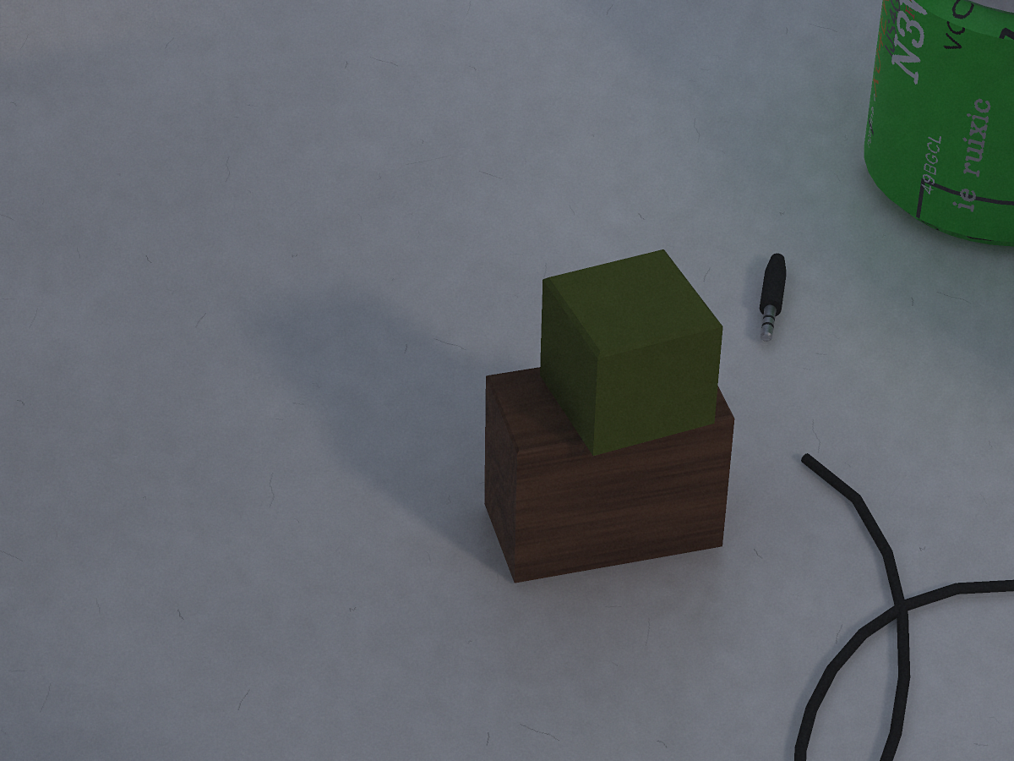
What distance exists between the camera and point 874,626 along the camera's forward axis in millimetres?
641

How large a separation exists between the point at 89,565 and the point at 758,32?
1.081 ft

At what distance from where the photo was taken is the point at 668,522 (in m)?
0.655

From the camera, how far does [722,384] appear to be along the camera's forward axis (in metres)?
0.719

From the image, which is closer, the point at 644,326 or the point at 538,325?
the point at 644,326

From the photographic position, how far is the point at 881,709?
0.623m

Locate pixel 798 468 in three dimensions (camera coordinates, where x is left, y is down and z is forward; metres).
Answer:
(-0.080, 0.024, 0.692)

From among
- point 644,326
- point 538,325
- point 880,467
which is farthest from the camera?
point 538,325

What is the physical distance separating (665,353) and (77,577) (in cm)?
16.7

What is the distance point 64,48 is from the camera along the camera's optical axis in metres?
0.849

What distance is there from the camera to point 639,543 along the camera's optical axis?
657 millimetres

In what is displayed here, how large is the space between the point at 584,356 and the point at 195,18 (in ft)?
1.009

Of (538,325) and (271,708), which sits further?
(538,325)

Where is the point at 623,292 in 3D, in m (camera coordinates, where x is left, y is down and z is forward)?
(-0.029, -0.022, 0.621)

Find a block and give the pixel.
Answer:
(629, 351)

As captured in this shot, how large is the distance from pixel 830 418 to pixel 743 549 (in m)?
0.061

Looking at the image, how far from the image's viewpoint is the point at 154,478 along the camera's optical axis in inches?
26.96

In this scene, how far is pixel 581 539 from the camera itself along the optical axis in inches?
25.62
